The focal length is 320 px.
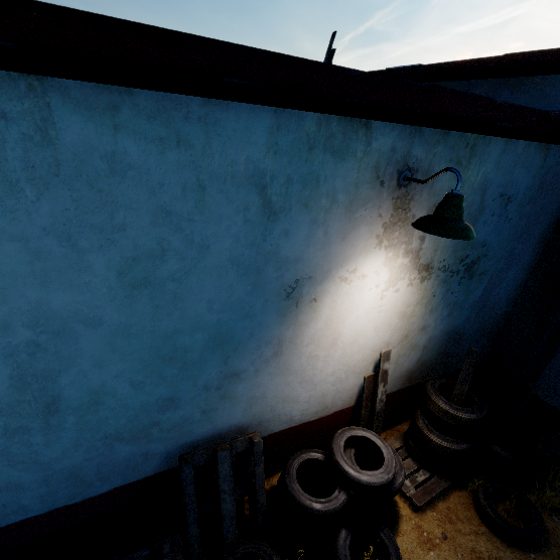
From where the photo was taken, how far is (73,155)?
5.49 ft

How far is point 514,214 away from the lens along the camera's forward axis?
12.7 ft

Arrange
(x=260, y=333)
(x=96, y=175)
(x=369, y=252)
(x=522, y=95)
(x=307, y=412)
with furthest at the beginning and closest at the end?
(x=522, y=95), (x=307, y=412), (x=369, y=252), (x=260, y=333), (x=96, y=175)

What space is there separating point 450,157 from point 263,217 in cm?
187

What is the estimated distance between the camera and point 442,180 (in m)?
3.07

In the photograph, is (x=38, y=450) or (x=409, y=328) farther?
(x=409, y=328)

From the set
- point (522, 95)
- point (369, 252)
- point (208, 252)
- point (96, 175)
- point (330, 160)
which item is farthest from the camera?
point (522, 95)

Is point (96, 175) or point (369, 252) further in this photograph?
point (369, 252)

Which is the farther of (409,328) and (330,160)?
(409,328)

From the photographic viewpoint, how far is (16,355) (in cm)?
194

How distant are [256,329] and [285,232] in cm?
89

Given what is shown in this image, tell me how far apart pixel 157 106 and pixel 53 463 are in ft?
8.89

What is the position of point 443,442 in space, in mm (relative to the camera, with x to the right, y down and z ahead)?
(1939, 1935, 3836)

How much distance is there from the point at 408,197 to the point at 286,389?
219 centimetres

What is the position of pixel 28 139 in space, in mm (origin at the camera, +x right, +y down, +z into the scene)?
(-1238, -690, 1564)

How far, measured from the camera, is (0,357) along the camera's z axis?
190 cm

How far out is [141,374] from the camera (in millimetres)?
2432

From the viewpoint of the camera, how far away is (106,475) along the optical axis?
8.86 feet

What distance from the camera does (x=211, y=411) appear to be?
2.96 m

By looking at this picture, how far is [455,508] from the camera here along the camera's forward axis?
154 inches

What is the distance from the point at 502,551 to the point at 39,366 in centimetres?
492

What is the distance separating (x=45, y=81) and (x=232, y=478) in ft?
10.9

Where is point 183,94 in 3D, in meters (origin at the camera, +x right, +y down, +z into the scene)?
(-0.52, -1.00, 1.75)
